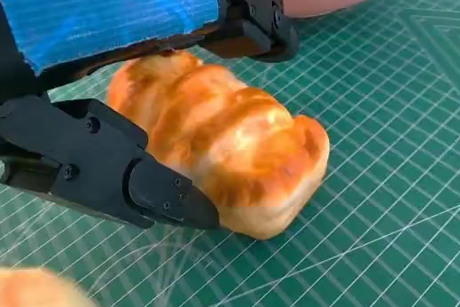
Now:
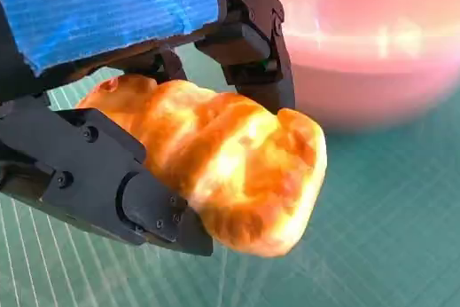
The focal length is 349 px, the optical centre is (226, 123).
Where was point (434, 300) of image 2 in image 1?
[413, 202]
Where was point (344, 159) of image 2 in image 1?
[313, 68]
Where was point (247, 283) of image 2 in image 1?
hidden
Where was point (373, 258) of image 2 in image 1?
[345, 166]
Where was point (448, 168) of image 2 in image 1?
[430, 66]
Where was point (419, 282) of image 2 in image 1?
[397, 186]
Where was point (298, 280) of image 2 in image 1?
hidden
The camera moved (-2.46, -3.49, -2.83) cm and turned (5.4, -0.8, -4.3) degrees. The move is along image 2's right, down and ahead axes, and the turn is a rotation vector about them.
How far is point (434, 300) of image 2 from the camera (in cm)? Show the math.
Same point in image 1: (413, 202)
Lens distortion: small
With the camera's turn undone = (413, 202) rotated by (-5.4, 0.8, 4.3) degrees = (417, 253)
Shift in y = 253 − 300 = -47 px
Pixels from centre = 253 − 123 = 130 px
Depth = (focal length × move down − pixels from centre × move ahead) ÷ shift = (349 × (-3.49) − 130 × (-2.83)) ÷ (-47) = (-1218.01 − (-367.9)) ÷ (-47) = -850.11 ÷ (-47) = 18.1 cm
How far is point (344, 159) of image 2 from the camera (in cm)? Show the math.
Same point in image 1: (313, 68)
Lens distortion: small
With the camera's turn undone = (313, 68) rotated by (-5.4, 0.8, 4.3) degrees = (320, 108)
Shift in y = 108 − 159 = -51 px
Pixels from centre = 108 − 123 = -15 px
Depth = (focal length × move down − pixels from centre × move ahead) ÷ shift = (349 × (-3.49) − (-15) × (-2.83)) ÷ (-51) = (-1218.01 − 42.45) ÷ (-51) = -1260.46 ÷ (-51) = 24.7 cm
